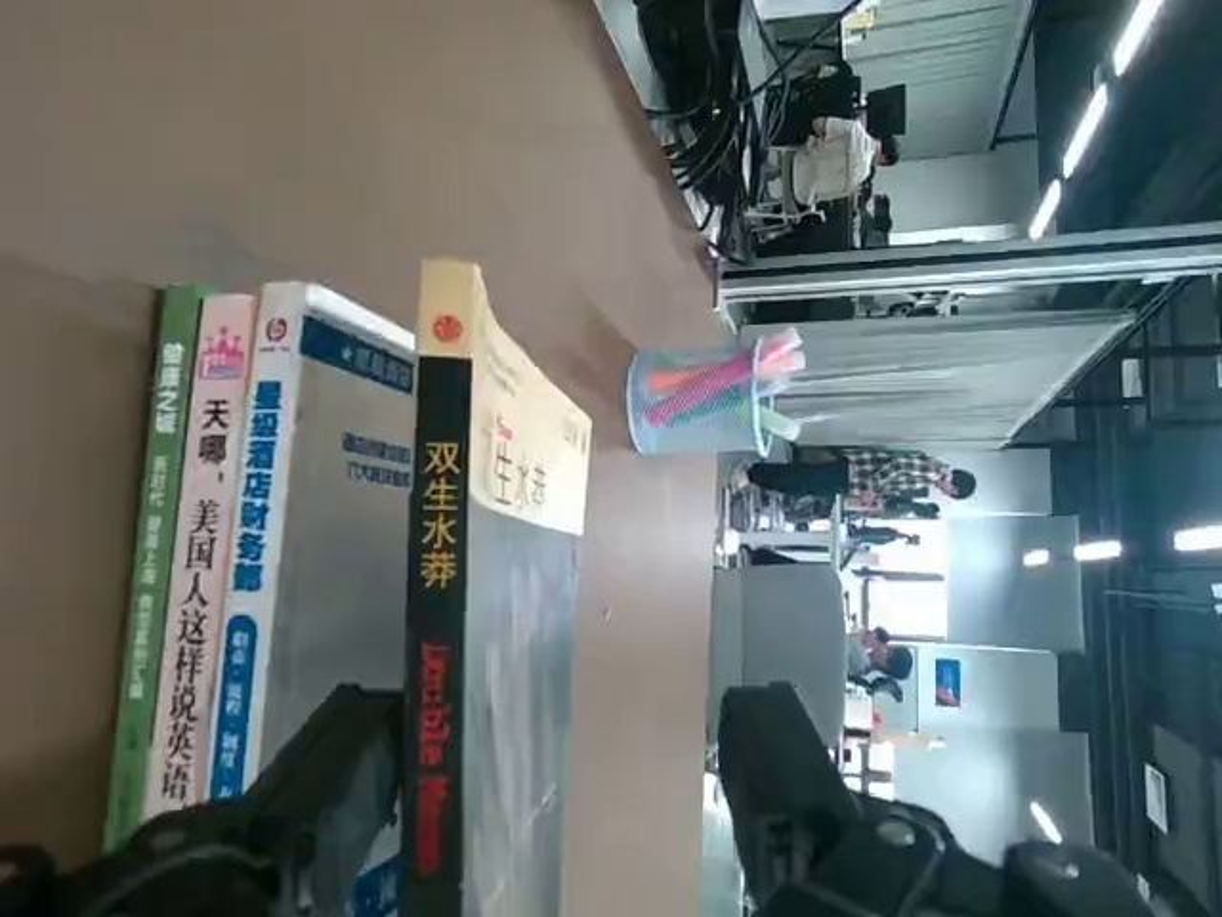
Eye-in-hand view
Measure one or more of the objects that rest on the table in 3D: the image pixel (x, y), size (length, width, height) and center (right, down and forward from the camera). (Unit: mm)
1. pink book: [176, 774], [122, 5, 28], [-105, 21, 177] mm

